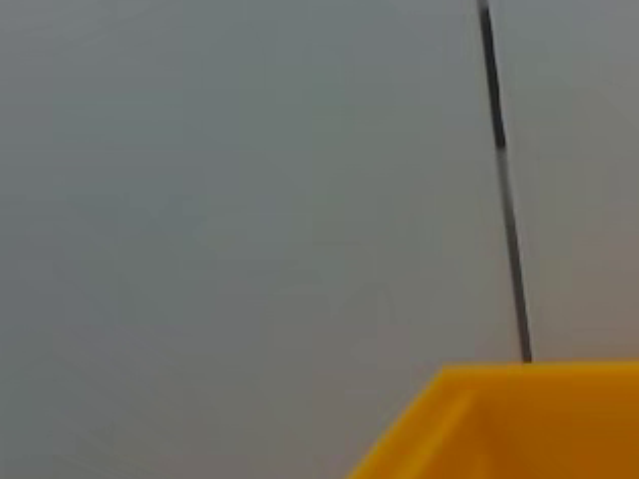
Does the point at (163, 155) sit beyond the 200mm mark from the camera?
Yes.

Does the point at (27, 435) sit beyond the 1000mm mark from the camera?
No.

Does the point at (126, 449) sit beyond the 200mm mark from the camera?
Yes.

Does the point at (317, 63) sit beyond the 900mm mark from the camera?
No.

